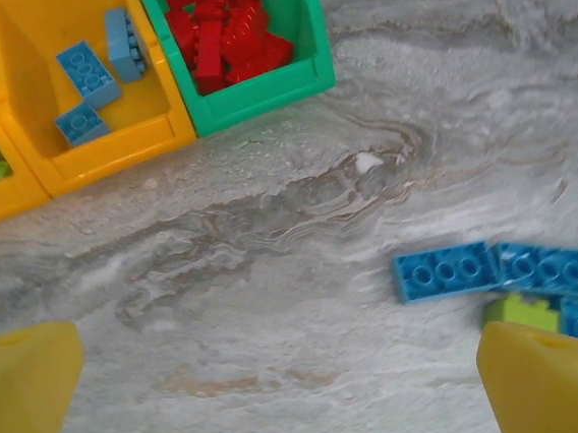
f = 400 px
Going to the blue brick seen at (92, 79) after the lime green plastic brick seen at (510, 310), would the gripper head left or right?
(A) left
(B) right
A
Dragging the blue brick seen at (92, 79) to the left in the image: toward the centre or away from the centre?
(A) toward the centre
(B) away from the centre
B
